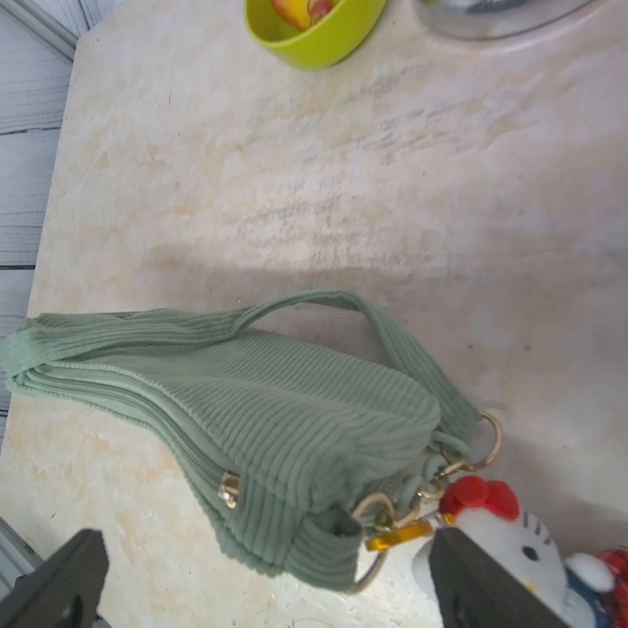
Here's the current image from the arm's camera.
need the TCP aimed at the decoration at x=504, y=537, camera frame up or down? down
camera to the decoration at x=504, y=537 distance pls about 14.3 centimetres
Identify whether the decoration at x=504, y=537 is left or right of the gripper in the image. right
